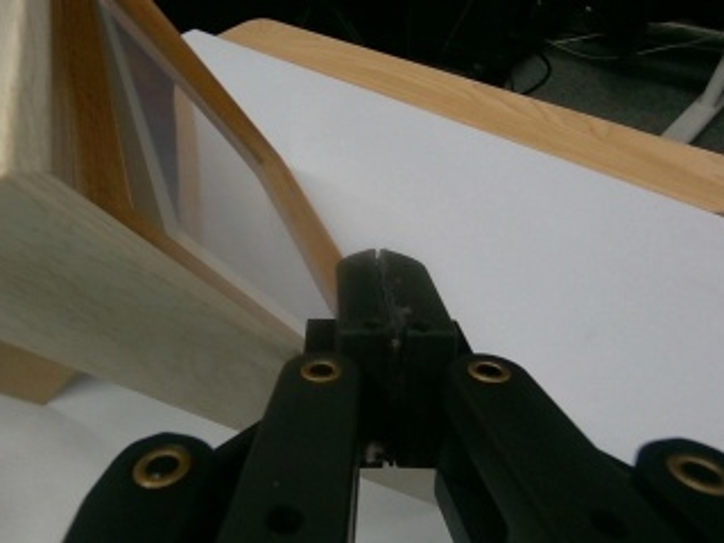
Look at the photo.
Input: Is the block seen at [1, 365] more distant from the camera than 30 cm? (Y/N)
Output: N
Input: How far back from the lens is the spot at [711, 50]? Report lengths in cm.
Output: Estimated at 167.5 cm.
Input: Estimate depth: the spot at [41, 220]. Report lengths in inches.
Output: 2.4 in.
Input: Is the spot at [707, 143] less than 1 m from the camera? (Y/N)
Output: N
